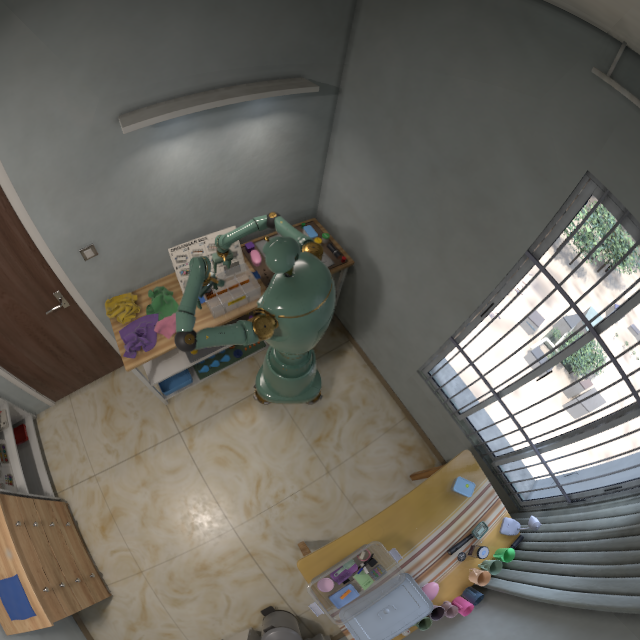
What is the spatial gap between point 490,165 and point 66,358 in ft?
8.955

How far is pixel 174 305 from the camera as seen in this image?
177.4cm

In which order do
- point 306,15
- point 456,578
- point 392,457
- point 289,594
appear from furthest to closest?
point 392,457
point 289,594
point 456,578
point 306,15

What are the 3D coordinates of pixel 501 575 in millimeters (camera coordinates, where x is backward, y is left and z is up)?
(-1158, -957, -1347)

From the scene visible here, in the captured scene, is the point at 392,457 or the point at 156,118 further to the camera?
the point at 392,457

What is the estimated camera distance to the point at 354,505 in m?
2.072

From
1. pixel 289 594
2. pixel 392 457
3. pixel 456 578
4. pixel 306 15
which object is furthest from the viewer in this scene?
pixel 392 457

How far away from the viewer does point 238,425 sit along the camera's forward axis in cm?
226.8

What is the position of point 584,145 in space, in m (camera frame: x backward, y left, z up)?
(-0.695, -0.846, 0.558)

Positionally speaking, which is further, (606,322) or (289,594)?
(289,594)

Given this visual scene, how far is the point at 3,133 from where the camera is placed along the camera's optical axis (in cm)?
66.8

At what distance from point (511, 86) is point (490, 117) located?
0.158m

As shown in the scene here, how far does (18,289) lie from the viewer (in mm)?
1215

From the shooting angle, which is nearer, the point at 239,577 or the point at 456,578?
the point at 456,578

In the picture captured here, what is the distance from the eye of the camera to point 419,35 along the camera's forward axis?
0.945 m

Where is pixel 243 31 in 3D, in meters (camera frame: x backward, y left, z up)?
(-0.968, 0.322, 1.213)

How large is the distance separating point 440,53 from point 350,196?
1052 millimetres

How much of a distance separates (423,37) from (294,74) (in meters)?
0.652

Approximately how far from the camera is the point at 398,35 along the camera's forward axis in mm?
1018

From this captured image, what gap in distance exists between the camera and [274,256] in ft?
3.997

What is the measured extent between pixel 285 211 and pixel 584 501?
2.575 m

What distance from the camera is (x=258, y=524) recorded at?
6.291ft

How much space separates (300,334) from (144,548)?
194.7 cm
